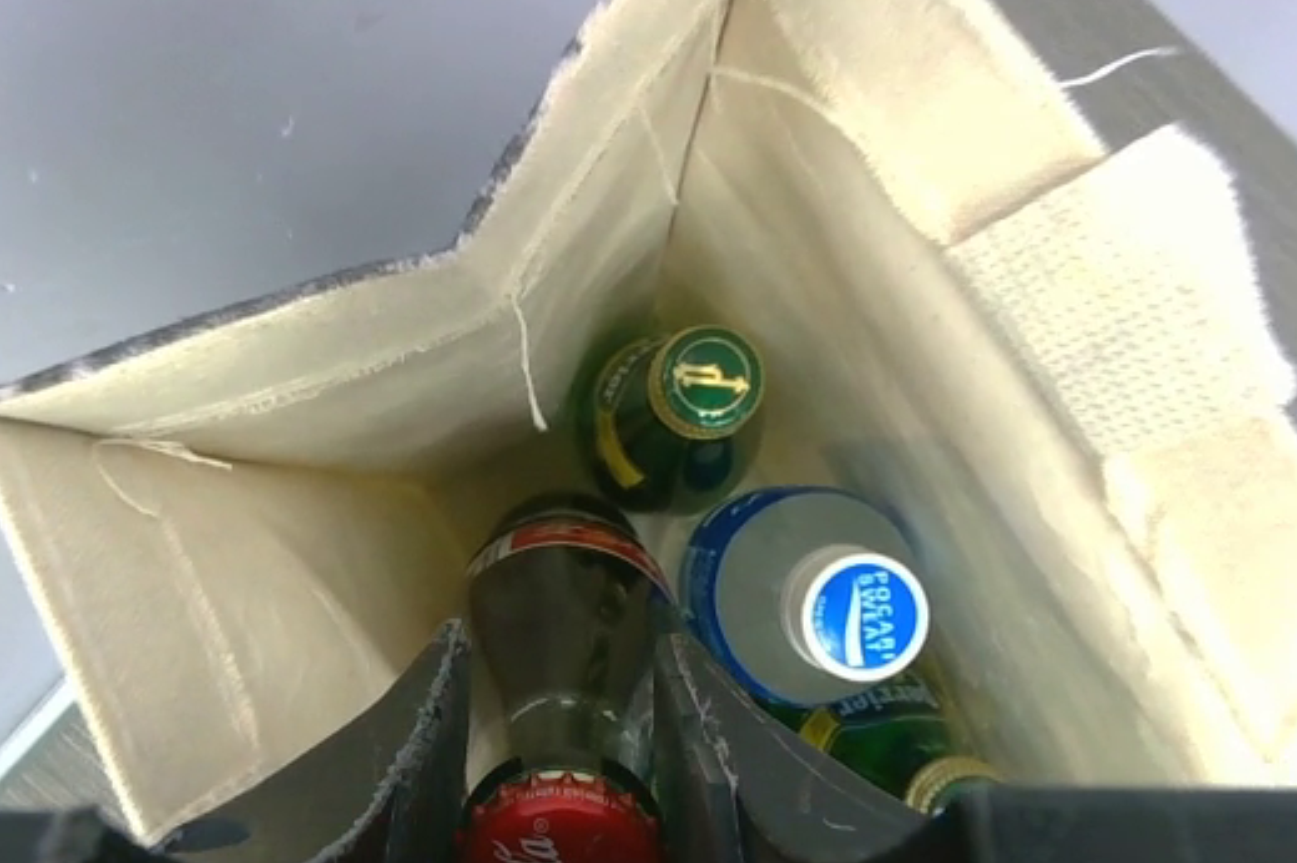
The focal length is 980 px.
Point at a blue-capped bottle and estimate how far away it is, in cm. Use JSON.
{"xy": [804, 597], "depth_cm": 22.2}
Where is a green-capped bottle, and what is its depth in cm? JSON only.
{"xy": [667, 412], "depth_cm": 24.5}
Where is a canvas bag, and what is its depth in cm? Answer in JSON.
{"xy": [799, 138], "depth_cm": 16.4}
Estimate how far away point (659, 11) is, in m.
0.134
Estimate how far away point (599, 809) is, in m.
0.113
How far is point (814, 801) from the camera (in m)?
0.082
